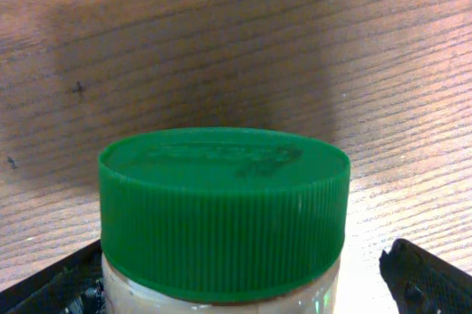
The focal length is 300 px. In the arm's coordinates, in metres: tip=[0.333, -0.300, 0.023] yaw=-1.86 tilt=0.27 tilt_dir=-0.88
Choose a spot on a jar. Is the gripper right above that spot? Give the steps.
Jar: pixel (229, 294)
Going straight down, the gripper lands at: (236, 213)
Gap right in the image ≈ -0.009 m
Gap up in the image ≈ 0.012 m, after correcting for the viewing angle (in raw pixels, the point is below the landing spot)
Image right, in the arm's axes = (cos(yaw), sin(yaw)) = (cos(-1.86), sin(-1.86)) = (-0.285, -0.958)
Image up, in the arm's axes = (-sin(yaw), cos(yaw)) = (0.958, -0.285)
Move = gap right * image right + gap up * image up = -0.009 * (-0.285, -0.958) + 0.012 * (0.958, -0.285) = (0.014, 0.005) m
New position = tip + move = (0.333, -0.300) + (0.014, 0.005) = (0.347, -0.295) m
Length of the move = sqrt(0.014^2 + 0.005^2) = 0.015 m
Lined up (within 0.02 m)? 0.015 < 0.02, so yes
